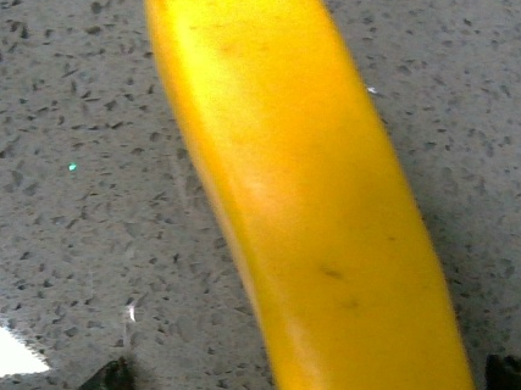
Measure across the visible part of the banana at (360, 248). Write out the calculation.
True size ~ 3.3 cm
Edges: (241, 278), (426, 233)
Size in pixels = sqrt((426 - 241)**2 + (278 - 233)**2) = 190 px
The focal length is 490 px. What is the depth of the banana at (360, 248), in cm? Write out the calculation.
Distance = focal length * true size / size in pixels = 490 * 3.3 / 190 = 8.5 cm
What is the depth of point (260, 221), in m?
0.079
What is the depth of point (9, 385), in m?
0.103
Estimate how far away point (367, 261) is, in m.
0.079
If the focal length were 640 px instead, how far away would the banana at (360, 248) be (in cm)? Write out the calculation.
Distance = focal length * true size / size in pixels = 640 * 3.3 / 190 = 11.1 cm
